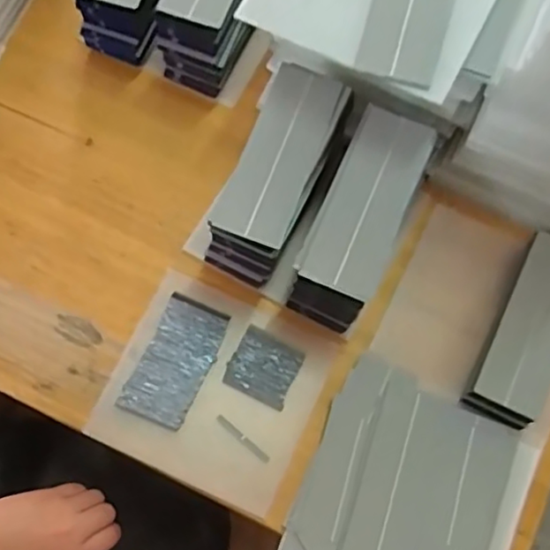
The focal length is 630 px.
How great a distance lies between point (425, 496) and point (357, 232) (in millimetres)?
206

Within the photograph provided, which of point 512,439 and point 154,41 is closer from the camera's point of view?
point 512,439

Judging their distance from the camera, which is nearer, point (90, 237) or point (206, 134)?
point (90, 237)

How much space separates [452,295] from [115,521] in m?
0.343

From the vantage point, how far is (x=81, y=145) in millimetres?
573

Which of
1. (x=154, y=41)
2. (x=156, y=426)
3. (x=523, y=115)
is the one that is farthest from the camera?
(x=154, y=41)

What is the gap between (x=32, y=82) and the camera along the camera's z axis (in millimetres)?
597

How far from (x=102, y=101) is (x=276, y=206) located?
0.225 m

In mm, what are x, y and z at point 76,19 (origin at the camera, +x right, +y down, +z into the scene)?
(-188, -227, 625)

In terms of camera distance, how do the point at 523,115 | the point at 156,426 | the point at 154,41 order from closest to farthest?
1. the point at 156,426
2. the point at 523,115
3. the point at 154,41

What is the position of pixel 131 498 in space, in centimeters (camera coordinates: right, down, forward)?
(-13.3, 20.6, 53.8)

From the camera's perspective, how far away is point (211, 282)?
20.95 inches

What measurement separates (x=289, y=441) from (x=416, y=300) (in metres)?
0.170

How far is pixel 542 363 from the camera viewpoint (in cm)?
52.2

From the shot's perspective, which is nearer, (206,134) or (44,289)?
(44,289)

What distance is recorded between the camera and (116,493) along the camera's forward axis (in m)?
0.538

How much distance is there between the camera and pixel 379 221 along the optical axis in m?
0.502

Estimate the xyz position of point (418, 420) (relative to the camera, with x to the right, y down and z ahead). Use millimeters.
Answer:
(111, 119, 504)

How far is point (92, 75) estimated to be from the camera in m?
0.614

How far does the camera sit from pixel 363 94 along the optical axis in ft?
1.881

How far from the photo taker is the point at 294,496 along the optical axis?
1.494 feet

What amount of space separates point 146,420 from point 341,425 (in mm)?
152

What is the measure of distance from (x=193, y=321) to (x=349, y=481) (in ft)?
0.578
